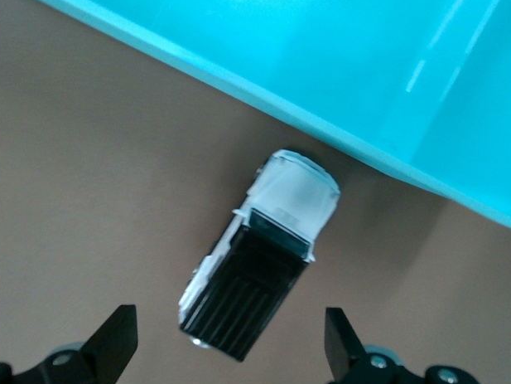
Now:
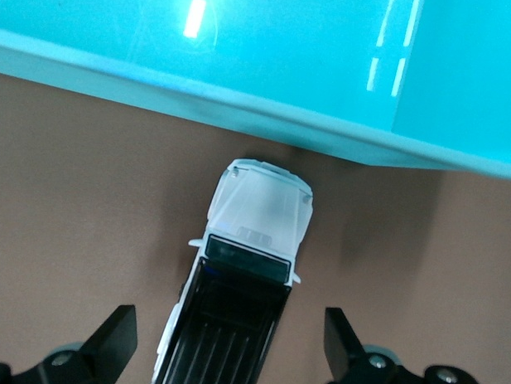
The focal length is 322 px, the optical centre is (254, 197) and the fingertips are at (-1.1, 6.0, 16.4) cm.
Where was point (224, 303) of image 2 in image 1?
[255, 263]
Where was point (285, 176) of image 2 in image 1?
[320, 173]
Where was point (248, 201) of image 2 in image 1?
[287, 187]
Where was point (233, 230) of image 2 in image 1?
[270, 209]
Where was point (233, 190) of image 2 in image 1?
[277, 176]
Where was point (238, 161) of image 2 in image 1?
[285, 152]
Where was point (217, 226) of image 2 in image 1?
[258, 202]
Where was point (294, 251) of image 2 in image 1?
[315, 236]
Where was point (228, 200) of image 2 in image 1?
[272, 183]
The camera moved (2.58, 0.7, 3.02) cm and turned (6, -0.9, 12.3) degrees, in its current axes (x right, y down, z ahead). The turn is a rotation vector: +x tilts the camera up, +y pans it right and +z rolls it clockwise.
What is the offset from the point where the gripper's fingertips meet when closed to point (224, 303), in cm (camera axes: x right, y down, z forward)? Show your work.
Same point in image 1: (255, 263)
Lens distortion: small
Without the rotation = (255, 263) rotated by (-6, 0.9, -12.3) degrees = (278, 296)
Parallax in x = 278 - 224 = 54 px
Pixels from centre = 278 - 254 = 24 px
Depth = (focal length * move right - pixels from centre * move ahead) / parallax = (322 * 2.58 - 24 * 3.02) / 54 = (830.76 - 72.48) / 54 = 758.28 / 54 = 14.0 cm
Right of the camera = (x - centre x) * depth / focal length = (224 - 254) * 14.0 / 322 = -1.3 cm
Down from the camera = (y - centre y) * depth / focal length = (303 - 197) * 14.0 / 322 = 4.6 cm
Offset = (right, down, depth) - fingertips = (-1.3, 4.6, 14.0) - (-1.1, 6.0, 16.4) = (-0.2, -1.4, -2.4) cm
Between the fingers? maybe
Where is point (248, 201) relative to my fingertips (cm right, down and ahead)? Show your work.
Same point in image 1: (287, 187)
Lens distortion: small
Without the rotation = (287, 187) rotated by (-6, 0.9, -12.3) degrees = (293, 213)
Parallax in x = 293 - 248 = 45 px
Pixels from centre = 293 - 254 = 39 px
Depth = (focal length * move right - pixels from centre * move ahead) / parallax = (322 * 2.58 - 39 * 3.02) / 45 = (830.76 - 117.78) / 45 = 712.98 / 45 = 15.8 cm
Right of the camera = (x - centre x) * depth / focal length = (248 - 254) * 15.8 / 322 = -0.3 cm
Down from the camera = (y - centre y) * depth / focal length = (201 - 197) * 15.8 / 322 = 0.2 cm
Offset = (right, down, depth) - fingertips = (-0.3, 0.2, 15.8) - (-1.1, 6.0, 16.4) = (0.8, -5.8, -0.6) cm
Between the fingers? no
